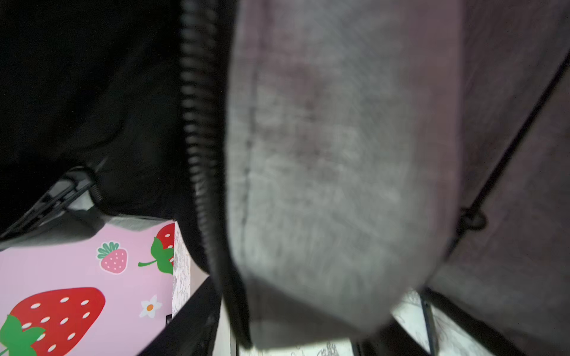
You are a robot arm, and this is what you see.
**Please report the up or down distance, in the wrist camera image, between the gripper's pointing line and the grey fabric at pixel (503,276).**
2.3 cm up

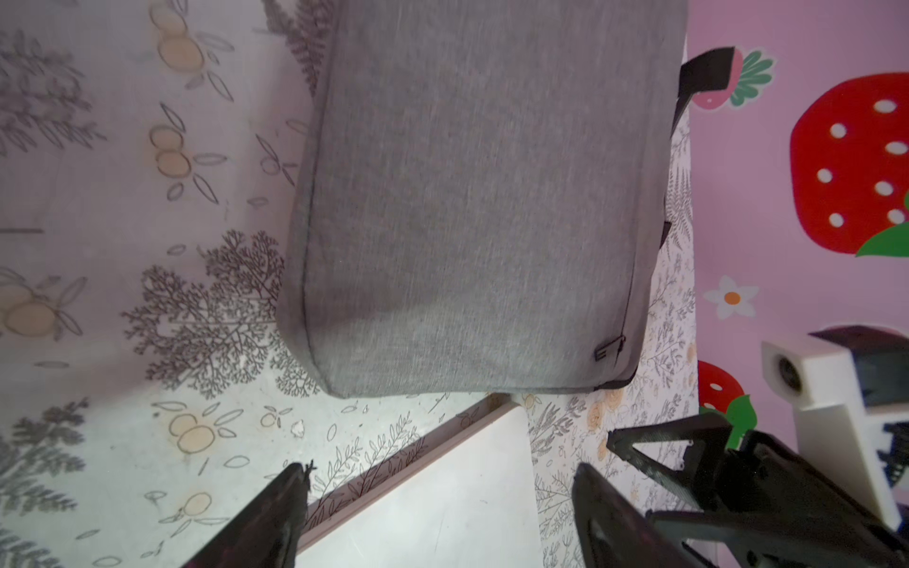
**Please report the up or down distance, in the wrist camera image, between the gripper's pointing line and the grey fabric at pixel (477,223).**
4.7 cm up

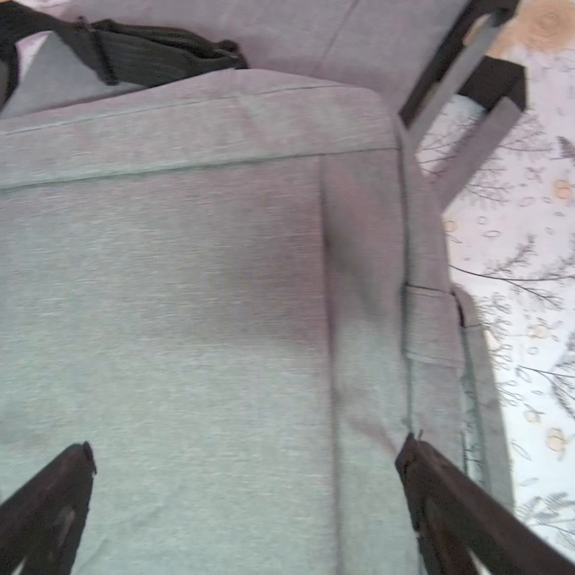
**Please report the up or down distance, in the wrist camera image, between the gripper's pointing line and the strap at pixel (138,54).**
12.1 cm up

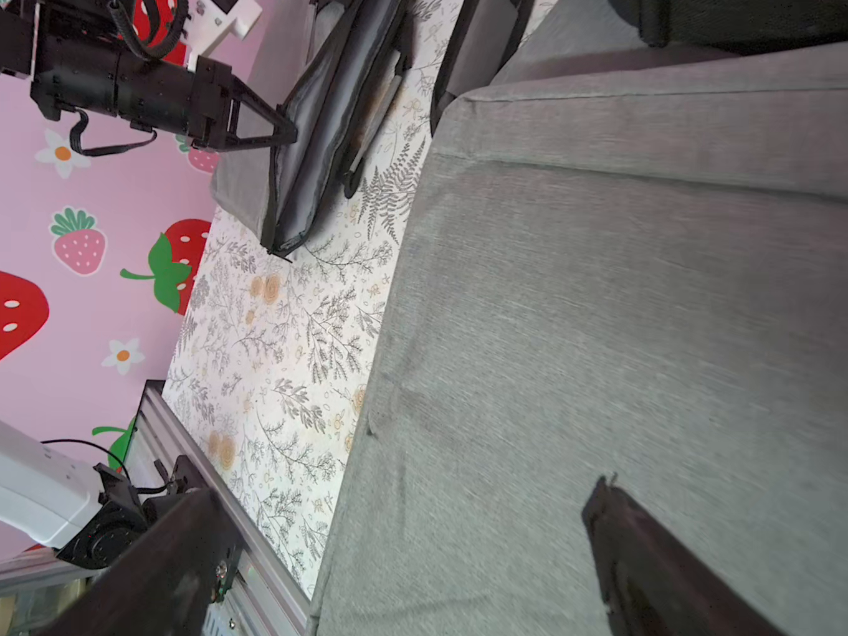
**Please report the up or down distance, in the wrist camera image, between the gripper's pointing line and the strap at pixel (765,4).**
10.7 cm up

